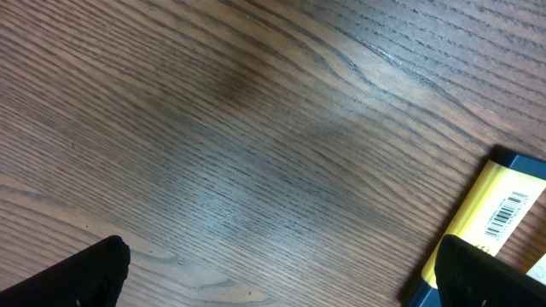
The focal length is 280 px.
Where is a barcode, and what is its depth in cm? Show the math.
Pixel: (510, 205)
Edges: (490, 236), (519, 194)
Size in pixels = √((519 − 490)² + (236 − 194)²) = 51 px
Real size ≈ 2.5 cm
Distance from the camera = focal length × real size / size in pixels = 280 × 2.5 / 51 = 13.7 cm
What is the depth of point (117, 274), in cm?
9.0
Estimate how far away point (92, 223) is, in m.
0.180
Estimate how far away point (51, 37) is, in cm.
14.1
